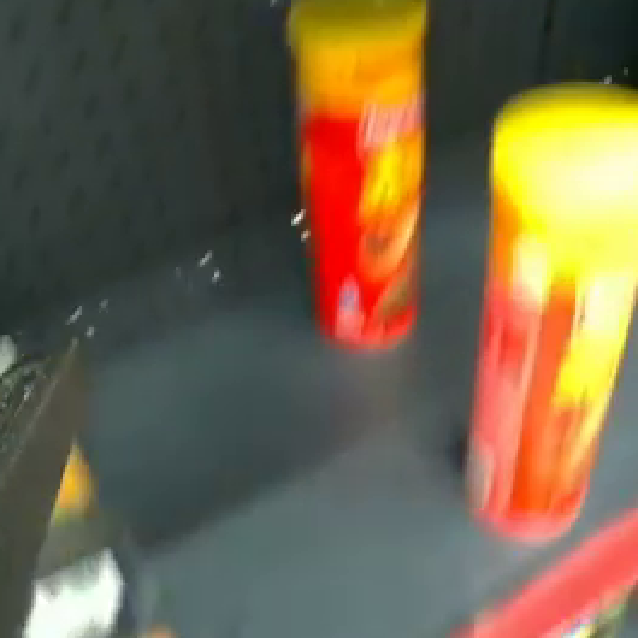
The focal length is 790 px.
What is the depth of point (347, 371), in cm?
50.5
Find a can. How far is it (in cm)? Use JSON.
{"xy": [359, 15], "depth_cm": 38.7}
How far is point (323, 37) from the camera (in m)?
0.379
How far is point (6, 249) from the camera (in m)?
0.437
